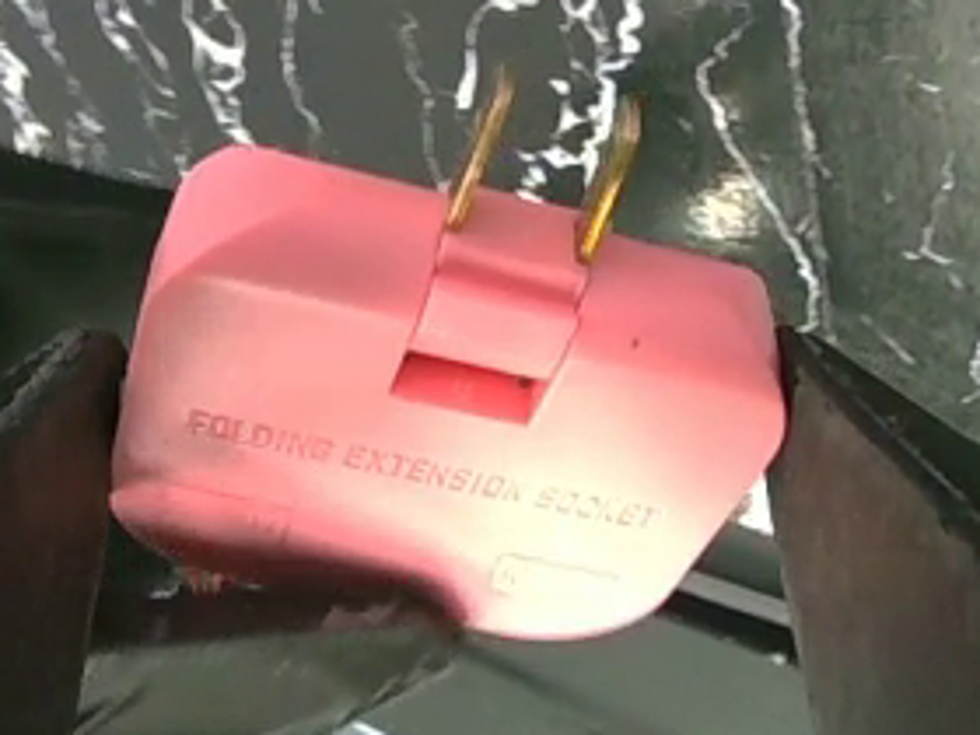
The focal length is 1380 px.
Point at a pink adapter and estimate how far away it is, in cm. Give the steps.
Pixel: (488, 407)
Endpoints: (147, 280), (780, 414)
Size in pixels = sqrt((780 - 147)^2 + (414 - 280)^2) = 647 px
Real size: about 6.2 cm
Depth = focal length * real size / size in pixels = 1380 * 6.2 / 647 = 13.2 cm
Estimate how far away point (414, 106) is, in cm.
38.6
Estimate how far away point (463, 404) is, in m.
0.134
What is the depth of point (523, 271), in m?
0.128
